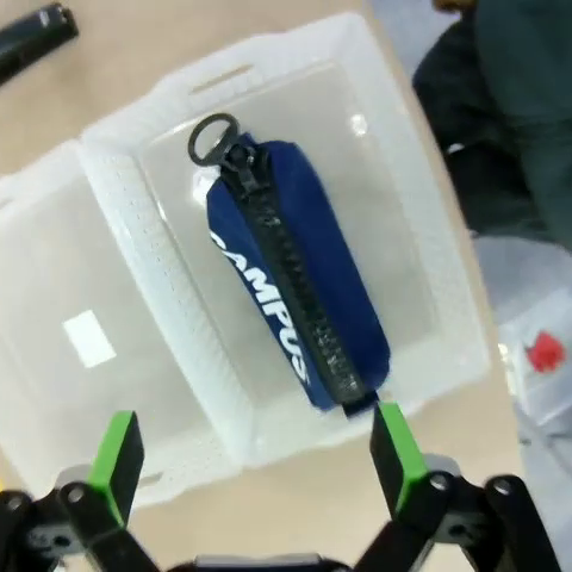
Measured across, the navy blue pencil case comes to 8.6 cm.
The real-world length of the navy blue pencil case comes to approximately 23.5 cm.
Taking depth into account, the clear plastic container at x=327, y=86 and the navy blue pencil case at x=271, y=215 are 14.3 cm apart.
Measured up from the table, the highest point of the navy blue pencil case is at 9.9 cm.
